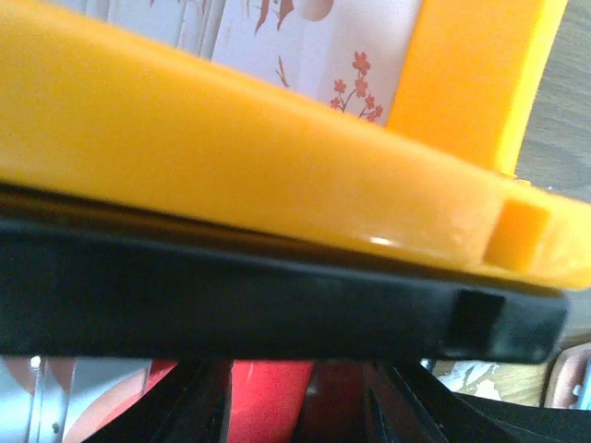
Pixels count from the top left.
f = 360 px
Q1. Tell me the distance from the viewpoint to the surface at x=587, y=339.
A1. about 195 mm

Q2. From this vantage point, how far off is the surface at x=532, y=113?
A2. about 140 mm

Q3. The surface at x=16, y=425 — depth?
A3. about 94 mm

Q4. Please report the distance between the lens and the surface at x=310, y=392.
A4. about 128 mm

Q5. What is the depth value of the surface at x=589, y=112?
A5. about 151 mm

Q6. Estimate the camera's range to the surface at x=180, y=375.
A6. about 70 mm

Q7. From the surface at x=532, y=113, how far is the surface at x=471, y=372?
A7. about 116 mm

